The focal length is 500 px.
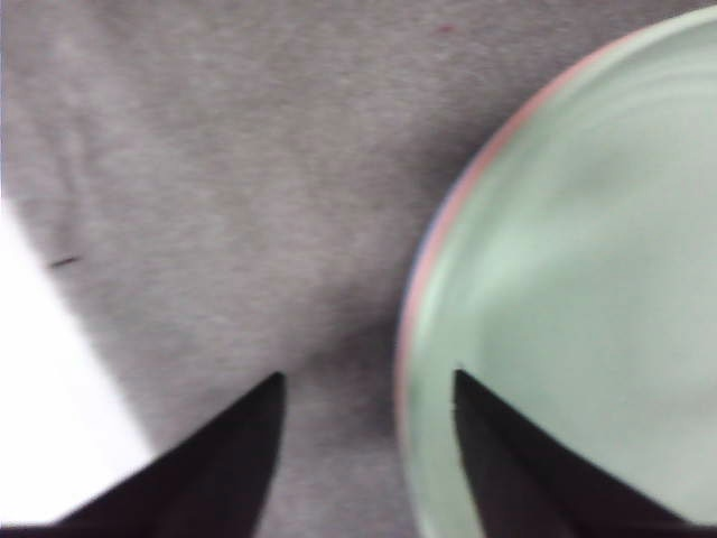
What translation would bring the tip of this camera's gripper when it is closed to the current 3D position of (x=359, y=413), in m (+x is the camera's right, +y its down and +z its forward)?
(-0.004, 0.021, 0.051)

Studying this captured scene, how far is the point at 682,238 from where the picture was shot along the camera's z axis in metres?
0.168

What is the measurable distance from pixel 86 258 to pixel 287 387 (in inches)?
2.91

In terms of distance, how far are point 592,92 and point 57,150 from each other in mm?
159

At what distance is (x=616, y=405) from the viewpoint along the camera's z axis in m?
0.175

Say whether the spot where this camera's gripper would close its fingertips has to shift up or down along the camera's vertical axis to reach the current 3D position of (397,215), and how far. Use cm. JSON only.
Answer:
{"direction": "up", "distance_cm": 4.7}

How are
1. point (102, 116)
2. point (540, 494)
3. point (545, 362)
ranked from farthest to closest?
1. point (545, 362)
2. point (102, 116)
3. point (540, 494)

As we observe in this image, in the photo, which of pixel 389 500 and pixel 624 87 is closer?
pixel 624 87

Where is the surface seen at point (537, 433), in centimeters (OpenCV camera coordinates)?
(3.0, 2.9, 9.0)

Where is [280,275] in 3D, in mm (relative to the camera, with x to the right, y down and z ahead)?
(-28, 3, 163)

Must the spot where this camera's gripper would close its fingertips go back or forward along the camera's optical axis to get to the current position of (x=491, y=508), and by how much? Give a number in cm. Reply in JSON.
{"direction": "back", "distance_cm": 2.7}

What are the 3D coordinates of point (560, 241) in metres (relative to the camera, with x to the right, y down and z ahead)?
(0.062, -0.008, 0.162)

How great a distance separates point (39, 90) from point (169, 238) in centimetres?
5.4

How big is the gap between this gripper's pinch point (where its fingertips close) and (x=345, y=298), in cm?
4.9

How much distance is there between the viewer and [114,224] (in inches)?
6.07

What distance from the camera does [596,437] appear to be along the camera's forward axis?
0.175 metres

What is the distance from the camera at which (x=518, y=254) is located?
15.8 cm

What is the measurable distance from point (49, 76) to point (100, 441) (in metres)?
0.113

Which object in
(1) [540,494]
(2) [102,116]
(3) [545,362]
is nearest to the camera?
(1) [540,494]

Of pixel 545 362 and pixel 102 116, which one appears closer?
pixel 102 116

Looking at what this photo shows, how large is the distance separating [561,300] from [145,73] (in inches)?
5.76

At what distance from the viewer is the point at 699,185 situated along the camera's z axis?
0.544 ft

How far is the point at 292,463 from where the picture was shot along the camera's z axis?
0.174 m

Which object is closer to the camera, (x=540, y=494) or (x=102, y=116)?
(x=540, y=494)

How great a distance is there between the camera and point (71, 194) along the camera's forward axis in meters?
0.151

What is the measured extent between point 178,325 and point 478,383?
0.099 metres

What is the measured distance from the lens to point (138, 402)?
164mm
